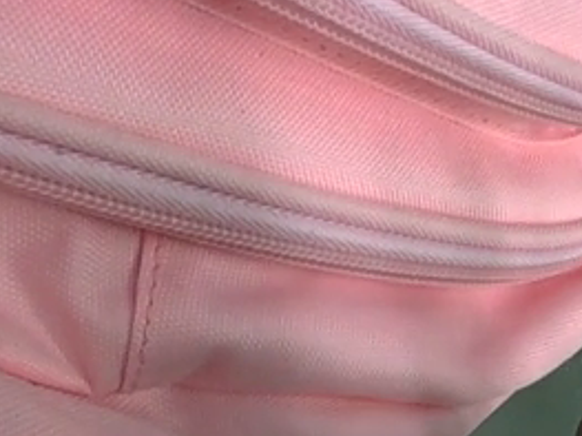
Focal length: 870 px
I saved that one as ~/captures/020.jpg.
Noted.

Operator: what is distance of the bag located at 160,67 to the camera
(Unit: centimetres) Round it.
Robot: 10
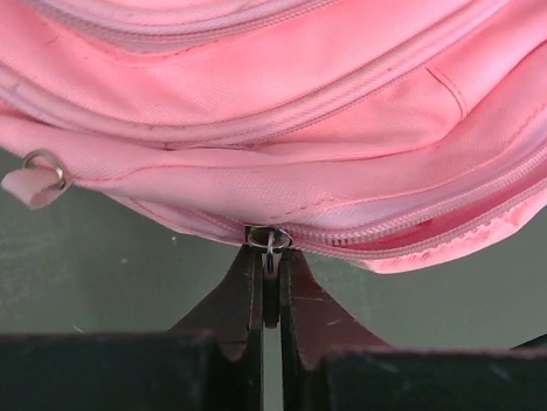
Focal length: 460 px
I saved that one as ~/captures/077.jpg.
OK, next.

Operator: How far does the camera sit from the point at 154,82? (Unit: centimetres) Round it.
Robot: 12
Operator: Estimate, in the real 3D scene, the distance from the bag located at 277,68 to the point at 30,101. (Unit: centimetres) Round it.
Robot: 7
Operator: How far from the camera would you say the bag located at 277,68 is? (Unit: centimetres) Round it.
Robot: 13
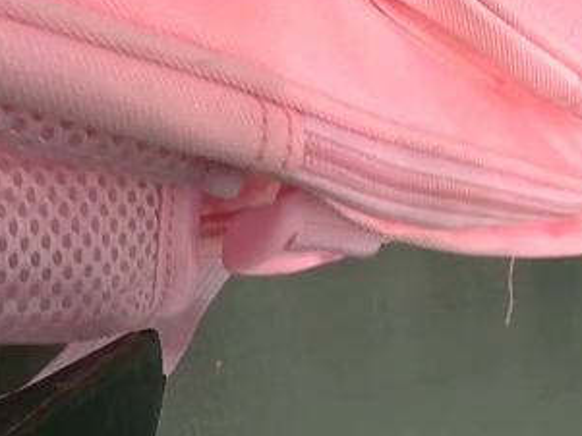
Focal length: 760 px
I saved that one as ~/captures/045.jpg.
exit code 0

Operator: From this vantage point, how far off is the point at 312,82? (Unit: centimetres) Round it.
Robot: 14
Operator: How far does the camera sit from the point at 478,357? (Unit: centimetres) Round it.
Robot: 32
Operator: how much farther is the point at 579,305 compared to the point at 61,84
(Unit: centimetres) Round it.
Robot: 26
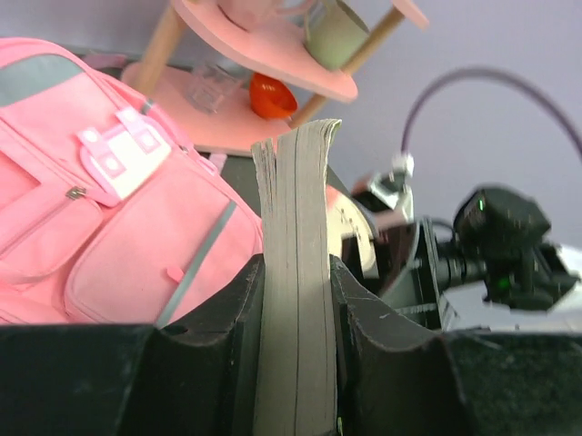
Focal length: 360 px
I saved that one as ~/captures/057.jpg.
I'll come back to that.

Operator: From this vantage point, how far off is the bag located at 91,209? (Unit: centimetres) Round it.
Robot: 33
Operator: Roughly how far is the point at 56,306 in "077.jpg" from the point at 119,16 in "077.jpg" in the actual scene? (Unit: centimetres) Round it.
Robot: 12
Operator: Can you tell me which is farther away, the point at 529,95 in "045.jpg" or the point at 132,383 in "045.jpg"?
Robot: point at 529,95 in "045.jpg"
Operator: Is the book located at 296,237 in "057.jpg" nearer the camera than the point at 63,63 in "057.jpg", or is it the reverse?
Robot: book located at 296,237 in "057.jpg"
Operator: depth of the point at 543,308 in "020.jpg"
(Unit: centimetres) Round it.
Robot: 13
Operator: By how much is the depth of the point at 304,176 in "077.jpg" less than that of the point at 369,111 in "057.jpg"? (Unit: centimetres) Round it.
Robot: 72
